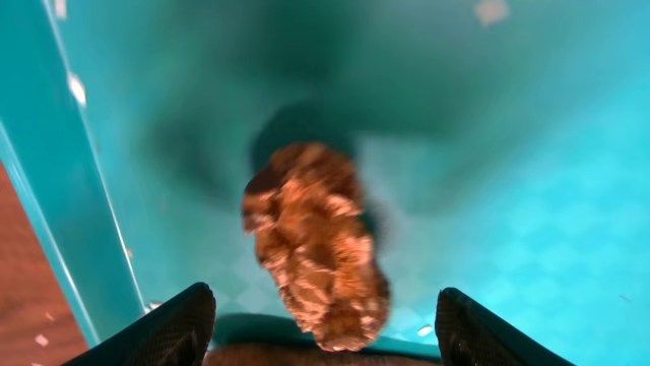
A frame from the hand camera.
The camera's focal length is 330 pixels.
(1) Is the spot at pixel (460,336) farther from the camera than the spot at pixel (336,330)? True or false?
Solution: false
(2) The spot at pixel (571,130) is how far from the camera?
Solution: approx. 10.0cm
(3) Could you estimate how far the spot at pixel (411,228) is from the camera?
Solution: approx. 11.7cm
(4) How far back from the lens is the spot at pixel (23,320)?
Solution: approx. 14.6cm
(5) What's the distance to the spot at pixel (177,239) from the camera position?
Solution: approx. 12.1cm
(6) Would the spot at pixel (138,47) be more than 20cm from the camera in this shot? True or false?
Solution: false
